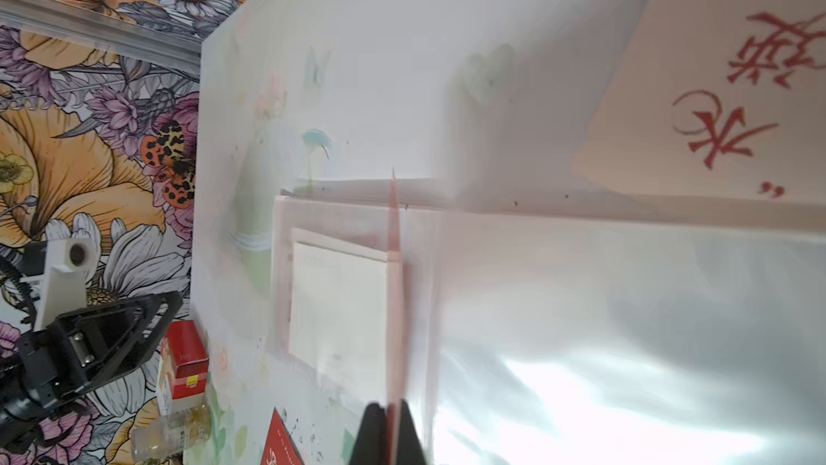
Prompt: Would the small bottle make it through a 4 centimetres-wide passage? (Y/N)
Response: N

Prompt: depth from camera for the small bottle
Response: around 52.9 centimetres

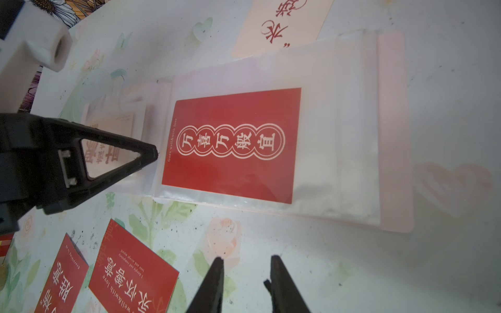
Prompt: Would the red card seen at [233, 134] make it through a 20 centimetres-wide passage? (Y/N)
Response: Y

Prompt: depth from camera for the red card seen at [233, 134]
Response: around 17.5 centimetres

